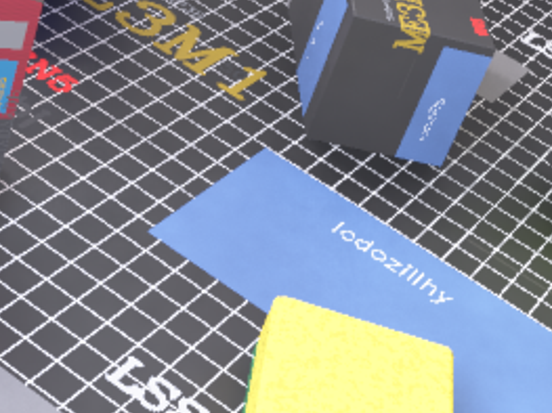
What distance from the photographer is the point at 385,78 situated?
66.0 cm

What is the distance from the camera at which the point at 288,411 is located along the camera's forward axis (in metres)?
0.50

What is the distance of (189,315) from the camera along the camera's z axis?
0.56 metres

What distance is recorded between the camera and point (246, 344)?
0.56 metres

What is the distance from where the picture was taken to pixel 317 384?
1.675 feet

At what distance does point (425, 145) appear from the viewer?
2.252 feet

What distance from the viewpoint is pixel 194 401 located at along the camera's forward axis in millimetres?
528
